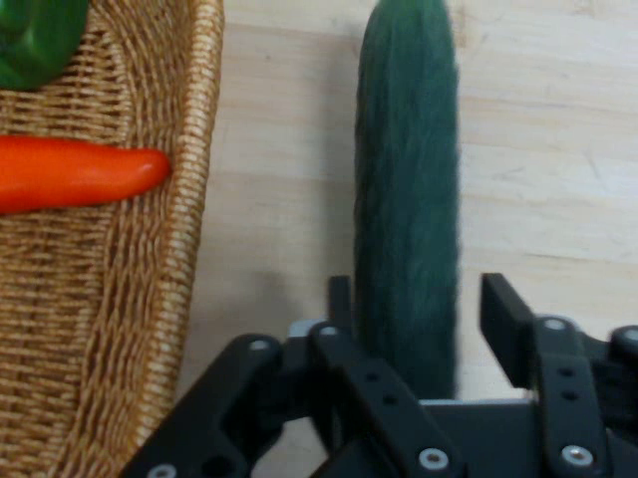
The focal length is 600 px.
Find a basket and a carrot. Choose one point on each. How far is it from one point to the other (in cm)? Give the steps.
Basket: pixel (96, 279), depth ~ 23.8 cm
Carrot: pixel (45, 171), depth ~ 22.8 cm
Offset in the image plane ~ 4.4 cm
Depth offset = 23.8 - 22.8 = 1.0 cm
Straight-line distance = sqrt(offset in the image plane**2 + depth offset**2) = sqrt(4.4**2 + 1.0**2) = 4.5 cm
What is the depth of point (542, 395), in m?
0.110
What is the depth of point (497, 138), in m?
0.274
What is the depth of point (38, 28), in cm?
22.7
